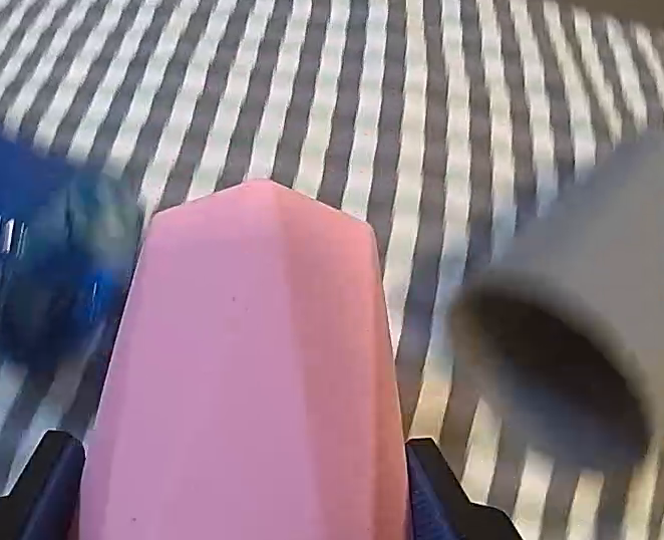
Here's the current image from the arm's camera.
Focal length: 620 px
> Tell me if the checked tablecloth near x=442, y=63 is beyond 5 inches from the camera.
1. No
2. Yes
2. Yes
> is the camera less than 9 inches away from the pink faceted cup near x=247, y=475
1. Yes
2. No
1. Yes
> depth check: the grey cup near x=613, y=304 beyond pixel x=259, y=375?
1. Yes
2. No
1. Yes
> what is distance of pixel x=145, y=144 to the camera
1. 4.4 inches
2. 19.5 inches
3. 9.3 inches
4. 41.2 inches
3. 9.3 inches
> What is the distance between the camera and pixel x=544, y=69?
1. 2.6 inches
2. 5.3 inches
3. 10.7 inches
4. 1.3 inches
3. 10.7 inches
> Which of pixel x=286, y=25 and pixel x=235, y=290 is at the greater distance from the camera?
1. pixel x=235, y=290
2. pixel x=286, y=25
2. pixel x=286, y=25
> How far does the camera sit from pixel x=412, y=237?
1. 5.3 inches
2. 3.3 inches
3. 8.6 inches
3. 8.6 inches
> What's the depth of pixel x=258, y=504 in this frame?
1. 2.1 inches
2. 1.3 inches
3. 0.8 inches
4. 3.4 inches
4. 3.4 inches
